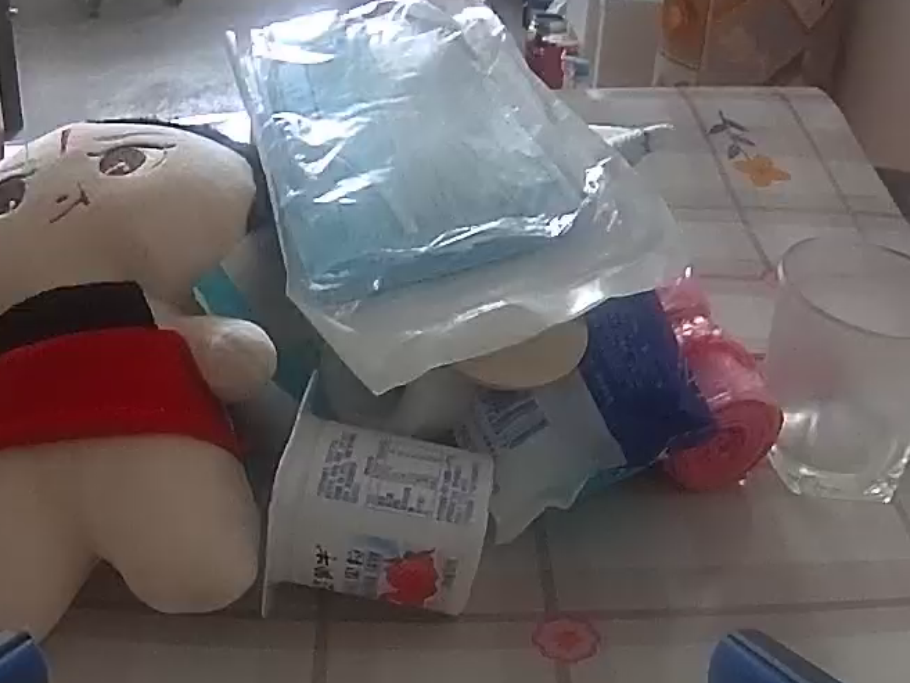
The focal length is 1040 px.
[request] Reading across the image the way English is read, which one comes later, the red roll or the yogurt cup?
[A] the yogurt cup
[B] the red roll
[reply] [B] the red roll
[request] If you push the red roll toward the centre of the photo, on which side of it are you, right or left?
[A] right
[B] left
[reply] [A] right
[request] Using screen coordinates where y increases downward, is the dy needed to move a cursor from the red roll to the yogurt cup negative or positive?
[A] negative
[B] positive
[reply] [B] positive
